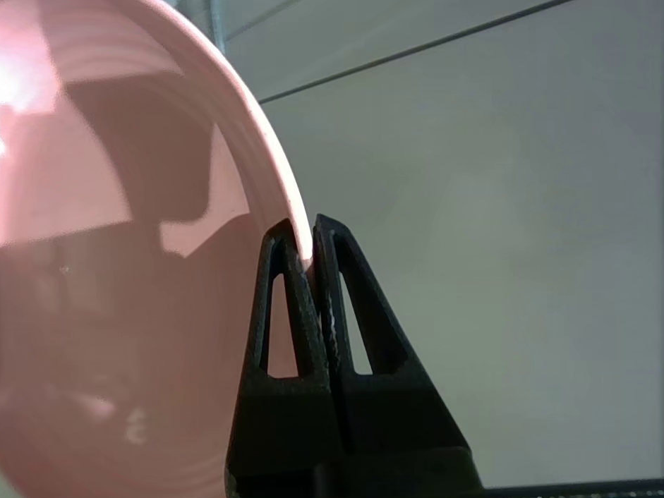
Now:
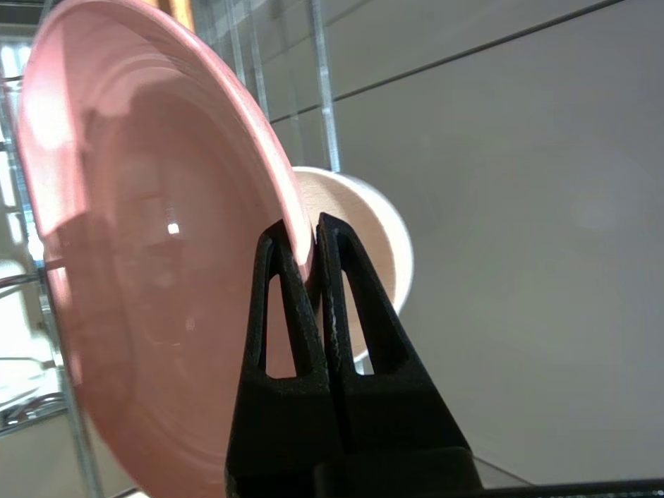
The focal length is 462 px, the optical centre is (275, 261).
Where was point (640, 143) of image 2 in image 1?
[522, 152]
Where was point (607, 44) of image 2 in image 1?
[494, 61]
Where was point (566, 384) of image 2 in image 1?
[467, 372]
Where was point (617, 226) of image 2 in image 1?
[505, 227]
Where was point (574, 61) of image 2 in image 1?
[467, 75]
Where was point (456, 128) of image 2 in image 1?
[369, 133]
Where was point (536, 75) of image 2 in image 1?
[437, 87]
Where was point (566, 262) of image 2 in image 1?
[465, 260]
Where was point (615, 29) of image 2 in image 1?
[500, 48]
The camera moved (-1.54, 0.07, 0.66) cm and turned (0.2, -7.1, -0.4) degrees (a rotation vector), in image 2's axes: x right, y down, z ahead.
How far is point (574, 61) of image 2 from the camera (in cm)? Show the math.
Same point in image 1: (467, 75)
Lens distortion: small
With the camera's turn undone = (467, 75) rotated by (-0.2, 7.1, 0.4) degrees = (539, 67)
Shift in x = 539 − 574 = -35 px
Pixels from centre = 539 − 275 = 264 px
Depth = (focal length × move right − pixels from centre × move ahead) ÷ shift = (462 × (-1.54) − 264 × 0.66) ÷ (-35) = (-711.48 − 174.24) ÷ (-35) = -885.72 ÷ (-35) = 25.3 cm
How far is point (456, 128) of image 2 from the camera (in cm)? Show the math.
Same point in image 1: (369, 133)
Lens distortion: small
With the camera's turn undone = (369, 133) rotated by (-0.2, 7.1, 0.4) degrees = (431, 131)
Shift in x = 431 − 456 = -25 px
Pixels from centre = 431 − 275 = 156 px
Depth = (focal length × move right − pixels from centre × move ahead) ÷ shift = (462 × (-1.54) − 156 × 0.66) ÷ (-25) = (-711.48 − 102.96) ÷ (-25) = -814.44 ÷ (-25) = 32.6 cm
